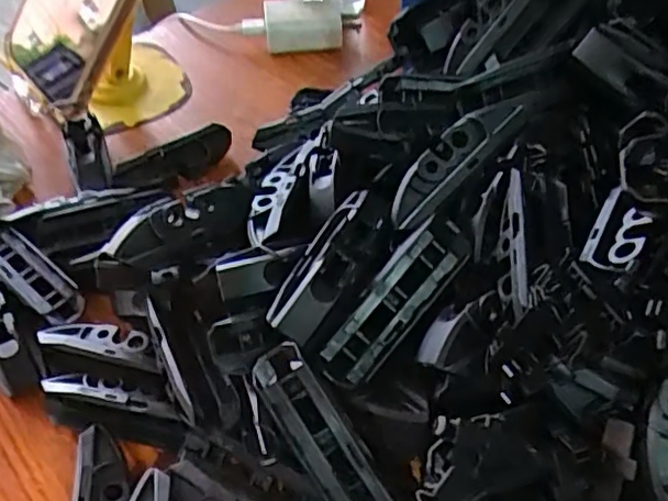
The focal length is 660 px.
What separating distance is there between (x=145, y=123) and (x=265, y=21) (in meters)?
0.113

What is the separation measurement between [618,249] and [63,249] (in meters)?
0.258

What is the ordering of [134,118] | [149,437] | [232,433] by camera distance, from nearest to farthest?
1. [232,433]
2. [149,437]
3. [134,118]

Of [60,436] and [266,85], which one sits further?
[266,85]

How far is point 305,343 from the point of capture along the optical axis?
0.228m

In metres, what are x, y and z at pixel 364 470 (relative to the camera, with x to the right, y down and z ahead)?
(0.011, 0.077, 0.232)

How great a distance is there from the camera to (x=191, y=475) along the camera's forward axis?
0.822 feet

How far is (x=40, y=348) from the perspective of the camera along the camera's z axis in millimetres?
294

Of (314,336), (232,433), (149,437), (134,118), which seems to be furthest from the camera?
(134,118)

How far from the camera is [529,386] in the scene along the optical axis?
20.3cm

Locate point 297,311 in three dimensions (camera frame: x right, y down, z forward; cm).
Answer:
(-1.3, 2.1, 22.7)

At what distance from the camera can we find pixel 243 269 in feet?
0.802

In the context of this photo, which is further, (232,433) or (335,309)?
(232,433)

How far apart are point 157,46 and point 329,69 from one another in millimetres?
126

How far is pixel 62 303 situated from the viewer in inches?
12.27

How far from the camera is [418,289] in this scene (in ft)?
0.807

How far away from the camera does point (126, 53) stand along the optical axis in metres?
0.409

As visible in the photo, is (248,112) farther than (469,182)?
Yes

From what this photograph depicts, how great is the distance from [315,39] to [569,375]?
0.334m

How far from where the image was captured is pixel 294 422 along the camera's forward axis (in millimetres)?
236

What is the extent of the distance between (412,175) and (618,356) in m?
0.103

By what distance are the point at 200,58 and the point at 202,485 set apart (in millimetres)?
324

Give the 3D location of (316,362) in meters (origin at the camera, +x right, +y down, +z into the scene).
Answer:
(-0.006, 0.039, 0.235)
